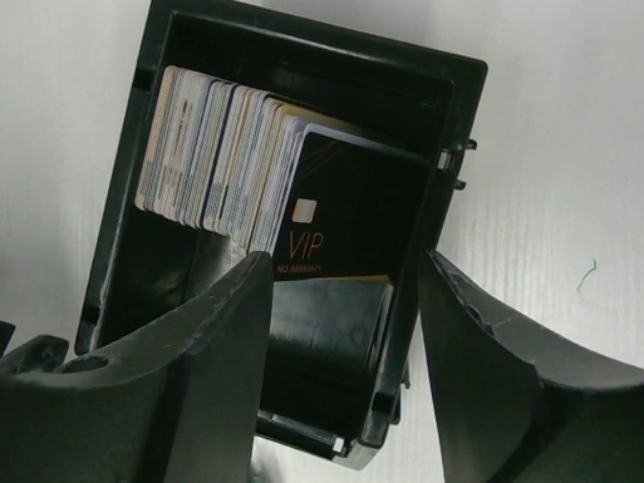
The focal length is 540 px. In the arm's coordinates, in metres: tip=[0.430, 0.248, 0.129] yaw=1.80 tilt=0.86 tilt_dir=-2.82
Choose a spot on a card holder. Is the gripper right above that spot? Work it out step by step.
Card holder: at (383, 84)
Where the gripper would land: (365, 233)
Error right in the image ≈ 0.008 m
Error up in the image ≈ 0.060 m
Image right, in the arm's axes = (cos(yaw), sin(yaw)) = (cos(1.80), sin(1.80)) = (-0.227, 0.974)
Image up, in the arm's axes = (-sin(yaw), cos(yaw)) = (-0.974, -0.227)
Move = error right × image right + error up × image up = 0.008 × (-0.227, 0.974) + 0.060 × (-0.974, -0.227) = (-0.060, -0.006) m
Target = tip + move = (0.430, 0.248) + (-0.060, -0.006) = (0.370, 0.242) m
Distance to move = √((-0.060)² + (-0.006)²) = 0.060 m
Lined up (within 0.02 m)? 0.060 ≥ 0.02, so no
